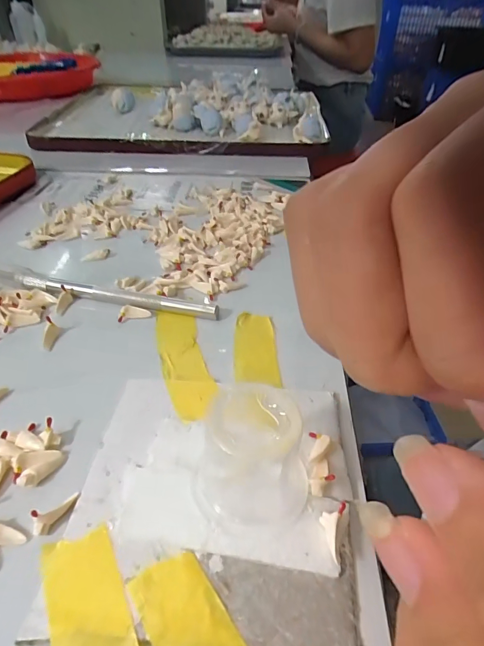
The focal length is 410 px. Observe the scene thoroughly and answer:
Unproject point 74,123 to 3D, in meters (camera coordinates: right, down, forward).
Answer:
(-0.184, -0.219, 0.462)

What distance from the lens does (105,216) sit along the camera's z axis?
30.0 cm

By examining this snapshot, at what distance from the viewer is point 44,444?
0.499 ft

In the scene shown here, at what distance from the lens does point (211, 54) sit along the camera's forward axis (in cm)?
88.3

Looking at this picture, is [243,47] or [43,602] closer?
[43,602]

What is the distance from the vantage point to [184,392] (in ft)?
0.566

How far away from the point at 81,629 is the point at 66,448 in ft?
0.207

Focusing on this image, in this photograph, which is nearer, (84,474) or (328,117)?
(84,474)

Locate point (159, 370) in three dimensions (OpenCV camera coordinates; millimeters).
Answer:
(-37, 21, 184)

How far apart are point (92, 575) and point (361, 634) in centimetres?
7.8

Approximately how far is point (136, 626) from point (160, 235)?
0.717 feet

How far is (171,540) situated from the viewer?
0.123 meters

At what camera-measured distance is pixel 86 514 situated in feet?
0.436

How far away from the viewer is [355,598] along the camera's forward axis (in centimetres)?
11.5

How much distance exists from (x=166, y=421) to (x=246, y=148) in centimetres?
31.7

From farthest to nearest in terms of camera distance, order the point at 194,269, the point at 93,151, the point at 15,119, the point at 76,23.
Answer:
the point at 76,23
the point at 15,119
the point at 93,151
the point at 194,269

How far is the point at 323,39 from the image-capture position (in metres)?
1.121

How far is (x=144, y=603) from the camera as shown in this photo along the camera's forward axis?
11.1cm

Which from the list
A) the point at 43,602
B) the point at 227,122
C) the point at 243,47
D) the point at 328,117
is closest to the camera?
the point at 43,602

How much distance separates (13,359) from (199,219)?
0.166 meters

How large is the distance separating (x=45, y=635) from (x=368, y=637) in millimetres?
87

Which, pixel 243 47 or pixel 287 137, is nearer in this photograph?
pixel 287 137

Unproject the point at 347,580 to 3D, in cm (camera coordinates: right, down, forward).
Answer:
(3.1, 7.6, 11.8)
